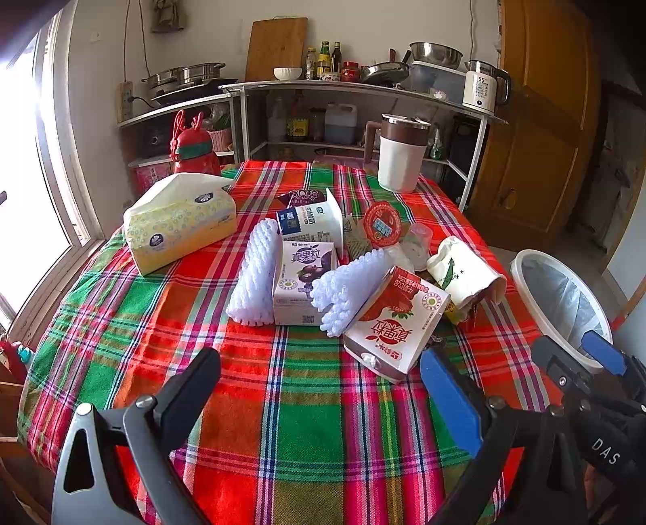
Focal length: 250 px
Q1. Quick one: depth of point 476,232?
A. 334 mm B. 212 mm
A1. A

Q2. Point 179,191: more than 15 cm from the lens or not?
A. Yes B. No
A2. A

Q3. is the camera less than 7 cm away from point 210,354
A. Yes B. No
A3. B

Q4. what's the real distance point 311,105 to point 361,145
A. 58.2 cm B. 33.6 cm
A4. B

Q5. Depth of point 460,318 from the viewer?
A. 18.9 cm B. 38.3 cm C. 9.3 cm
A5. A

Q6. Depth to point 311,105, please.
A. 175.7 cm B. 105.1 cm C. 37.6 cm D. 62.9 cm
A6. B

